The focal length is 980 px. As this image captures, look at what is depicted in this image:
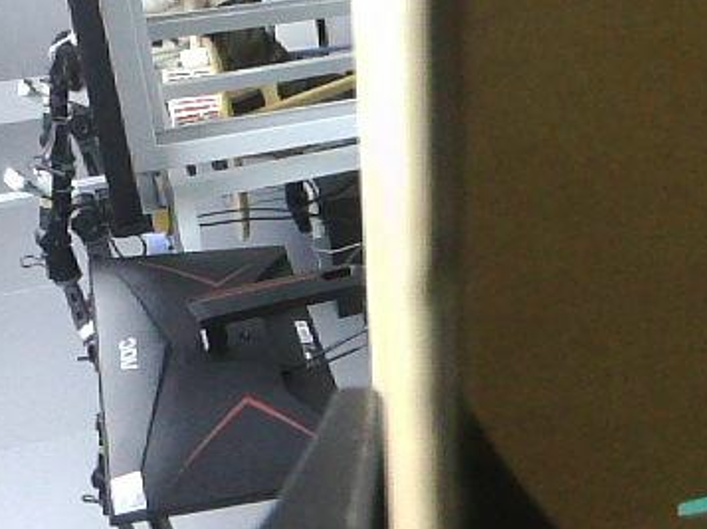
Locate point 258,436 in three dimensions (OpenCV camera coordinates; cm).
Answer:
(-16.9, 30.7, 178.6)

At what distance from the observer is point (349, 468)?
0.10 meters

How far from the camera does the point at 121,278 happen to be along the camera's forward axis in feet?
7.75

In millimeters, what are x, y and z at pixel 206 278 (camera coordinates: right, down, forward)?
(-344, 31, 2325)

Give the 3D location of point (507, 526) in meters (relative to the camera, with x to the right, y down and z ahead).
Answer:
(0.013, 0.022, 0.085)

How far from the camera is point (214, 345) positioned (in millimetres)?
2062

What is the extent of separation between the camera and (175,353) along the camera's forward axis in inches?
80.46

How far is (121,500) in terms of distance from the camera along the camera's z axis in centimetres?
166.4

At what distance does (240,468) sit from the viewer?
1.71m

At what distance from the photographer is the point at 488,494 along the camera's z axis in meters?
0.09

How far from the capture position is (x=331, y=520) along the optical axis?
0.289 feet

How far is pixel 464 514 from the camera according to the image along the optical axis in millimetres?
87
